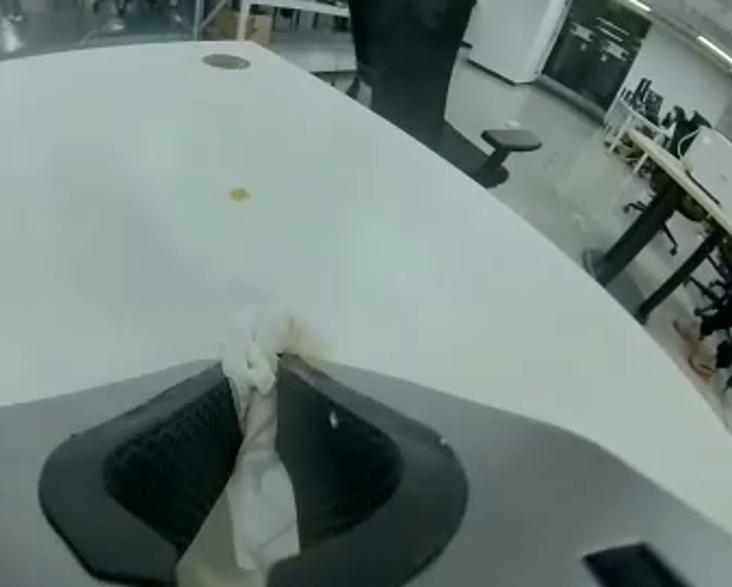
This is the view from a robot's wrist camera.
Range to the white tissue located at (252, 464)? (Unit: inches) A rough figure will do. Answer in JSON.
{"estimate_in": 5}
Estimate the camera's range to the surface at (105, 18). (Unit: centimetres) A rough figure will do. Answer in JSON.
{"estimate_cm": 149}
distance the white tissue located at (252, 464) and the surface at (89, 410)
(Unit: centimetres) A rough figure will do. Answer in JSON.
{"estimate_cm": 7}
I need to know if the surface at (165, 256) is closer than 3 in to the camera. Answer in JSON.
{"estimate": false}
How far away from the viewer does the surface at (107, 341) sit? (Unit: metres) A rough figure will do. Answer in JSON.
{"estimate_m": 0.10}
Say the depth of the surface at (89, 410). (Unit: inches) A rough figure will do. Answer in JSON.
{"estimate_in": 4}
